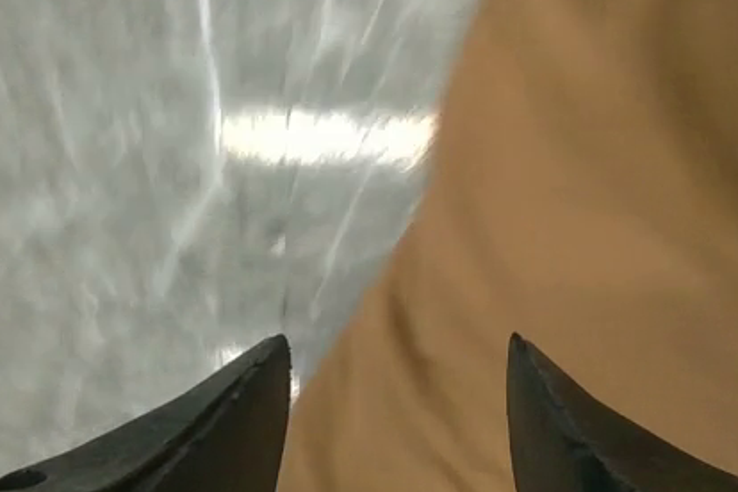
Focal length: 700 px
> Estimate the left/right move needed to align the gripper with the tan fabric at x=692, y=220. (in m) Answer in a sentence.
I need to move sideways to line up with the tan fabric at x=692, y=220, and the move is 0.107 m to the right.
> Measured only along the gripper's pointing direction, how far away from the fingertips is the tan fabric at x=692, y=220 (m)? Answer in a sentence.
Looking down the gripper's axis, the fingertips are behind the tan fabric at x=692, y=220 by 0.103 m.
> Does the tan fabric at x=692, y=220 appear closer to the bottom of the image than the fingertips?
No.
